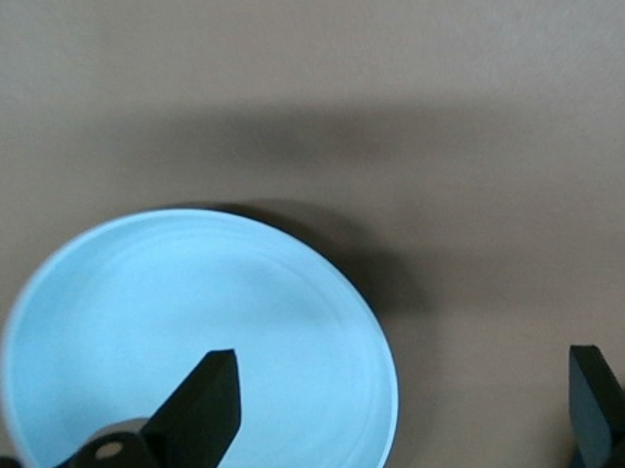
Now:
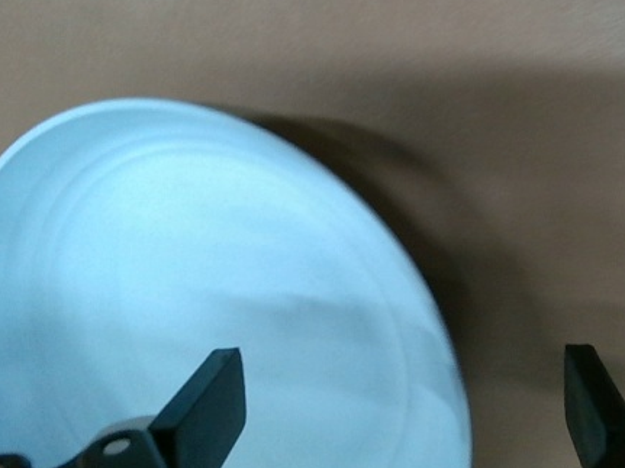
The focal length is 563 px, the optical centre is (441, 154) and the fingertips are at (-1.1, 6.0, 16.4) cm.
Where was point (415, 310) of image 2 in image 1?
[340, 293]
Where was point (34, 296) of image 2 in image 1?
[63, 366]
